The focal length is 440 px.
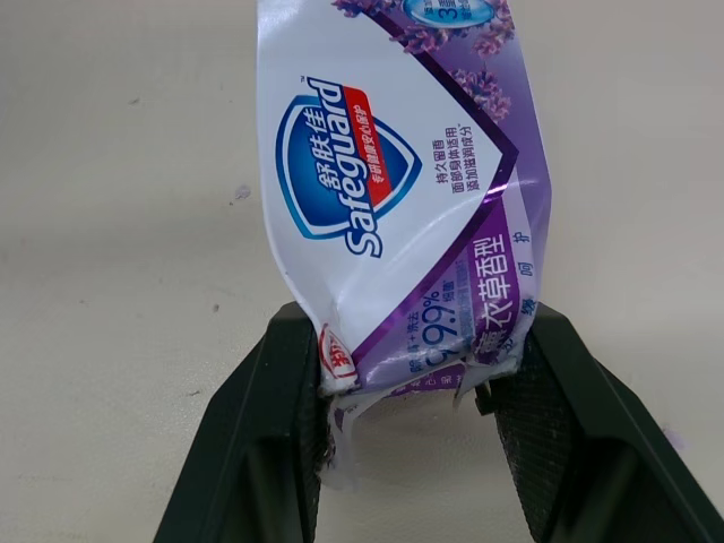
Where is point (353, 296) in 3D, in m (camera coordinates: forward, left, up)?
(0.076, 0.002, -0.004)

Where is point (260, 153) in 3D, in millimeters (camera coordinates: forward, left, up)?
(88, 21, 24)

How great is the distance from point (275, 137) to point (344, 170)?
1.6 centimetres

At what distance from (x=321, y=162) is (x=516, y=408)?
0.058 meters

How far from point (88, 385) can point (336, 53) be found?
0.094m

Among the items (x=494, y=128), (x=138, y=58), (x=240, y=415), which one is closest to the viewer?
(x=240, y=415)

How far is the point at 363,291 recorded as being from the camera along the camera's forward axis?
0.077 metres

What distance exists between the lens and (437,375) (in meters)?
0.076

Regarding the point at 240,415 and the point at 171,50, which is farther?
the point at 171,50

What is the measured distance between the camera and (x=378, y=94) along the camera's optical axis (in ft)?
0.304

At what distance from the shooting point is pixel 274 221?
8.4 centimetres

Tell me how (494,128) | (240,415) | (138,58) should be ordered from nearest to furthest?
(240,415)
(494,128)
(138,58)

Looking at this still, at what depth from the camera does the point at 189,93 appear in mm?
123

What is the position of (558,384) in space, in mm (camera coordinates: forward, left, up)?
(64, -28, -16)

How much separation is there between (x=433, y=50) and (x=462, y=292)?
0.056 metres

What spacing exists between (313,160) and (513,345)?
0.166 feet

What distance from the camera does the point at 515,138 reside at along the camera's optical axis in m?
0.087

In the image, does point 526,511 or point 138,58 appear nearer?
point 526,511

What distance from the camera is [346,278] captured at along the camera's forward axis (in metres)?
0.078

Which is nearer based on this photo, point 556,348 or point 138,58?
point 556,348

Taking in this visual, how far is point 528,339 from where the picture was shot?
0.074 meters

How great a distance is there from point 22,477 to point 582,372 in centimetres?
11.7

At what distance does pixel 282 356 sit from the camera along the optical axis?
0.069 meters
